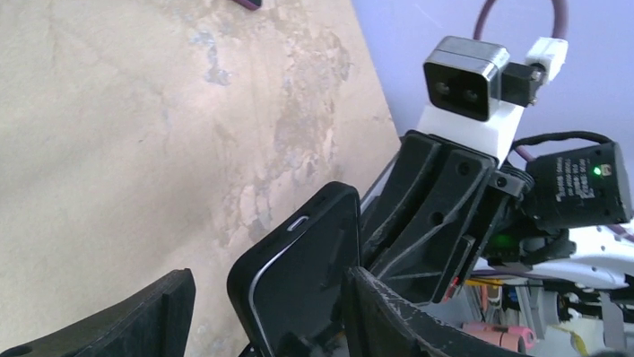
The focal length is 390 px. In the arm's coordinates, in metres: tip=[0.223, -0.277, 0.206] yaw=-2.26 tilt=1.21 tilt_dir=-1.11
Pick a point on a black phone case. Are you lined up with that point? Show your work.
Black phone case: at (334, 191)
Where the gripper would land if it went straight down: (269, 276)
Offset right in the picture ≈ 0.027 m
Offset up in the picture ≈ 0.036 m
Picture right, in the arm's axes = (cos(yaw), sin(yaw)) = (cos(-2.26), sin(-2.26)) = (-0.636, -0.772)
Picture up, in the arm's axes = (-sin(yaw), cos(yaw)) = (0.772, -0.636)
Move = offset right * picture right + offset up * picture up = 0.027 * (-0.636, -0.772) + 0.036 * (0.772, -0.636) = (0.011, -0.044) m
Goal = tip + move = (0.223, -0.277) + (0.011, -0.044) = (0.234, -0.321) m
Length of the move = sqrt(0.011^2 + (-0.044)^2) = 0.045 m
Lined up (within 0.02 m)? 0.045 >= 0.02, so no
